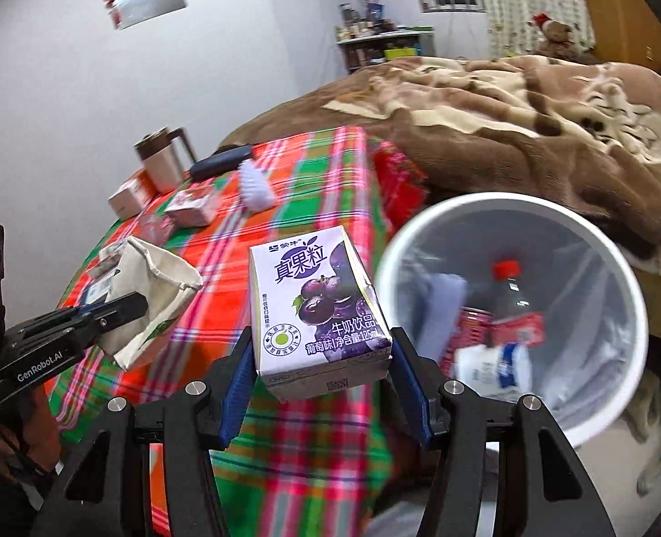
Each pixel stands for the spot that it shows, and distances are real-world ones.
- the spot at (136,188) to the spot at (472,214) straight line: 0.610 m
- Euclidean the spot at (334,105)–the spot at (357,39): 1.720 m
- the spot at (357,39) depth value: 1.677 m
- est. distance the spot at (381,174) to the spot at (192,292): 0.387 m
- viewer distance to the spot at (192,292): 0.160 m
